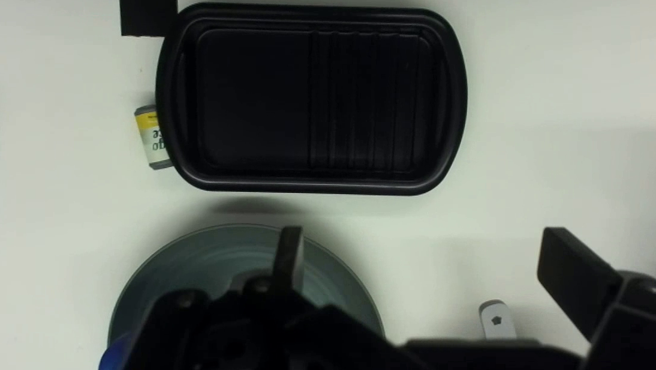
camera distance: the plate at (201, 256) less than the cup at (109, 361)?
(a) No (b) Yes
(a) No
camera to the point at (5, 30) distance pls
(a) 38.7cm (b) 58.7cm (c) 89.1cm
(a) 38.7cm
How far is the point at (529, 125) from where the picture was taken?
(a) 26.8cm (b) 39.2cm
(b) 39.2cm
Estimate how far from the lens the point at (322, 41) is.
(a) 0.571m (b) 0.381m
(b) 0.381m
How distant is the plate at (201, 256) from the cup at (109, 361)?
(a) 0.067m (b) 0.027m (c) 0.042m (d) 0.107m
(d) 0.107m
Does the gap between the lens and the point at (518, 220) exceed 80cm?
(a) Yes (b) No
(b) No
